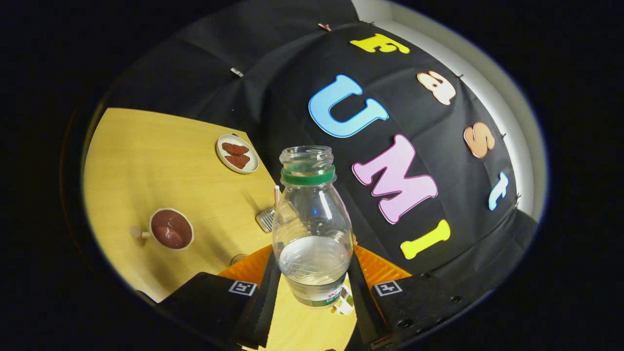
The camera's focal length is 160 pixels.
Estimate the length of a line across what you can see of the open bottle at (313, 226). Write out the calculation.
Physical span ≈ 5.2 cm
Edges: (272, 226), (351, 226)
Span in the image = 351 - 272 = 79 px
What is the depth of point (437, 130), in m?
0.551
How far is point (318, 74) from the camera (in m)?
0.643
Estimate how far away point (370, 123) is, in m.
0.621
